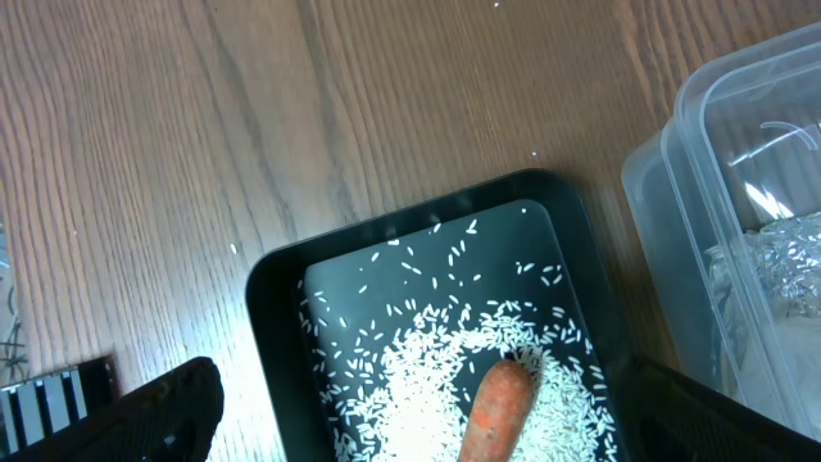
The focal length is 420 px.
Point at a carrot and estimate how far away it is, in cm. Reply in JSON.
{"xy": [503, 399], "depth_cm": 22.1}
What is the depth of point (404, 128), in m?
0.264
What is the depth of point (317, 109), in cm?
27.3
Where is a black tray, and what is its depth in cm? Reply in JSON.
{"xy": [286, 344], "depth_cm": 25.1}
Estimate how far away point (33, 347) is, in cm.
29.0
